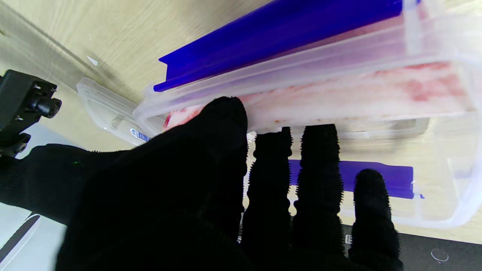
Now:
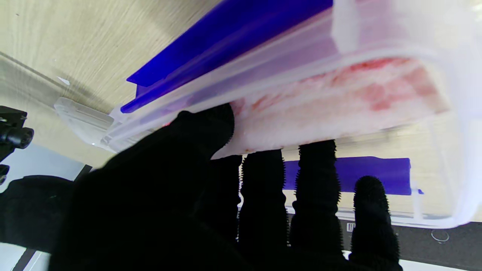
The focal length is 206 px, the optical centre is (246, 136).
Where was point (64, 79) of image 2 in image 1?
[93, 60]
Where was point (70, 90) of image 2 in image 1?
[95, 71]
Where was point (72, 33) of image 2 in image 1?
[115, 13]
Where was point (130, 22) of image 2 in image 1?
[175, 7]
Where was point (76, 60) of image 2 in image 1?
[110, 41]
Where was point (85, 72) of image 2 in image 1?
[117, 53]
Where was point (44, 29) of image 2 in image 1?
[88, 8]
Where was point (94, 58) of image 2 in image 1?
[129, 40]
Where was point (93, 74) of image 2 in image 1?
[124, 57]
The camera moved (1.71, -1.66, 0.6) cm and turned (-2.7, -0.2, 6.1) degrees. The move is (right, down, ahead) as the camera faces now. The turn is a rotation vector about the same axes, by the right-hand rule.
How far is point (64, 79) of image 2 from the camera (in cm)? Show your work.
In image 1: (93, 60)
Lens distortion: small
Corrected for the turn = (93, 60) rotated by (2.7, 0.2, -6.1) degrees = (84, 66)
Parallax in x = 84 - 64 = 20 px
Pixels from centre = 84 - 246 = -162 px
Depth = (focal length * move right - pixels from centre * move ahead) / parallax = (206 * 1.71 - (-162) * 0.6) / 20 = (352.26 - (-97.2)) / 20 = 449.46 / 20 = 22.5 cm
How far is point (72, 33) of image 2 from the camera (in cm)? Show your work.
In image 1: (115, 13)
Lens distortion: small
Corrected for the turn = (115, 13) rotated by (2.7, 0.2, -6.1) degrees = (99, 15)
Parallax in x = 99 - 72 = 27 px
Pixels from centre = 99 - 246 = -147 px
Depth = (focal length * move right - pixels from centre * move ahead) / parallax = (206 * 1.71 - (-147) * 0.6) / 27 = (352.26 - (-88.2)) / 27 = 440.46 / 27 = 16.3 cm
